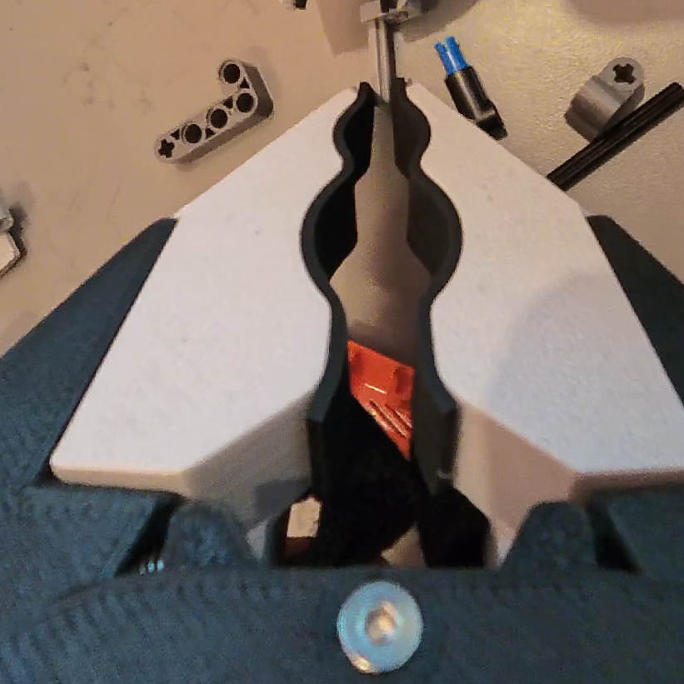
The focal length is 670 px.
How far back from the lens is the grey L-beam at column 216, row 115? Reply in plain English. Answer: The distance from the camera to the grey L-beam at column 216, row 115 is 158 mm.
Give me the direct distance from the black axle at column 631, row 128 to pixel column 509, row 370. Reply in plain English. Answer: In the real scene, the black axle at column 631, row 128 and pixel column 509, row 370 are separated by 79 mm, point to point.
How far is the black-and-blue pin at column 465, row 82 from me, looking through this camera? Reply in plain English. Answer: The black-and-blue pin at column 465, row 82 lies at roughly 133 mm from the camera.
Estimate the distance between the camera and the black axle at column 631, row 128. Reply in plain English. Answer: In camera coordinates, the black axle at column 631, row 128 has a depth of 126 mm.
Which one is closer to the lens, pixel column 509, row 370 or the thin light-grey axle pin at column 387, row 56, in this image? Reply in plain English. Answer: Checking pixel column 509, row 370 against the thin light-grey axle pin at column 387, row 56, the one with less depth is pixel column 509, row 370.
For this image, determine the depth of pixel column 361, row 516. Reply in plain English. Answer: The scene depth at pixel column 361, row 516 is 167 mm.
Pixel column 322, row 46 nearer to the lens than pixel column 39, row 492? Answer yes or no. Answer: No.
